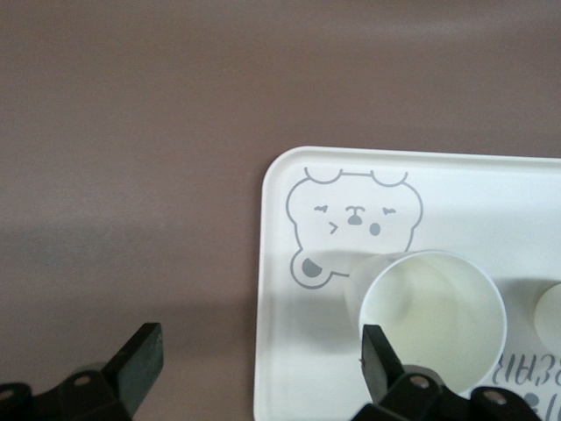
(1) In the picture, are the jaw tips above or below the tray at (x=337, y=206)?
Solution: below
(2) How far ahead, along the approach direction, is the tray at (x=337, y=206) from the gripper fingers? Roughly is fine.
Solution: around 4 inches
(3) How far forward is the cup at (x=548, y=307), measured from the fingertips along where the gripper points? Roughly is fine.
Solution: around 3 inches
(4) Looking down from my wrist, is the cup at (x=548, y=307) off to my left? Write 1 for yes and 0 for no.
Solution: 0
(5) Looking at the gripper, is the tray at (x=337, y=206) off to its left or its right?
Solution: right
